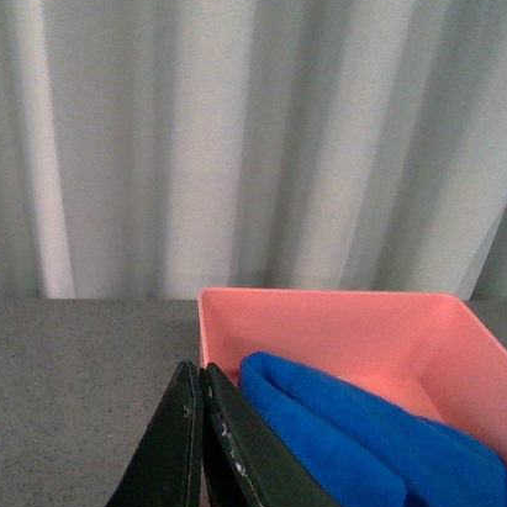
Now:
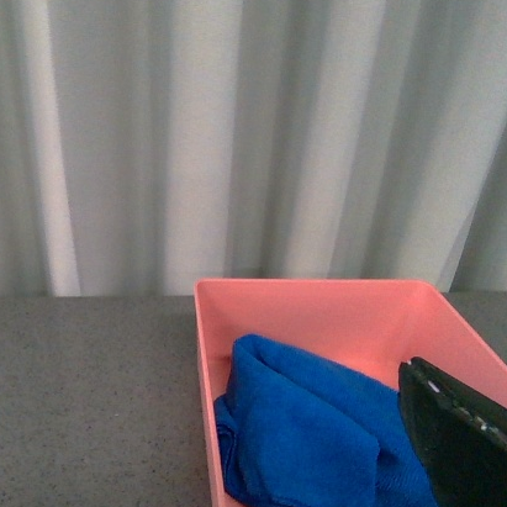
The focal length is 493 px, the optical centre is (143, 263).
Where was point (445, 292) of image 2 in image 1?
[468, 302]
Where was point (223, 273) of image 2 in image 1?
[229, 276]
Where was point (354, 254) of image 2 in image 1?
[369, 258]
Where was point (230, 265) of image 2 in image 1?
[236, 268]
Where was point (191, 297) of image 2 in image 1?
[194, 303]
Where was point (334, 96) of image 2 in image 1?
[357, 88]
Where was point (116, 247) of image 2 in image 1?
[114, 247]
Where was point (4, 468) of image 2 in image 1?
out of view
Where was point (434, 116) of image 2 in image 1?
[464, 112]
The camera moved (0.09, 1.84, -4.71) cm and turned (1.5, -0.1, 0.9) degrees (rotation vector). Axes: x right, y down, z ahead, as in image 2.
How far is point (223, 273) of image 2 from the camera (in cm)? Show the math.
Match in image 1: (229, 276)
Lens distortion: small
Without the rotation = (229, 276) rotated by (-1.5, 0.1, -0.9) degrees = (230, 288)
Disparity in y = 288 - 273 = 15 px
Pixels from centre = 288 - 263 = 25 px
Depth = (focal length * move down - pixels from centre * move ahead) / disparity = (493 * 1.84 - 25 * (-4.71)) / 15 = (907.12 - (-117.75)) / 15 = 1024.87 / 15 = 68.3 cm
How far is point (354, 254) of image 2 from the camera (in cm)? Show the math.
Match in image 1: (369, 258)
Lens distortion: small
Without the rotation = (369, 258) rotated by (-1.5, 0.1, -0.9) degrees = (370, 267)
Disparity in x = 370 - 354 = 16 px
Pixels from centre = 370 - 143 = 227 px
Depth = (focal length * move right - pixels from centre * move ahead) / disparity = (493 * 0.09 - 227 * (-4.71)) / 16 = (44.37 - (-1069.17)) / 16 = 1113.54 / 16 = 69.6 cm
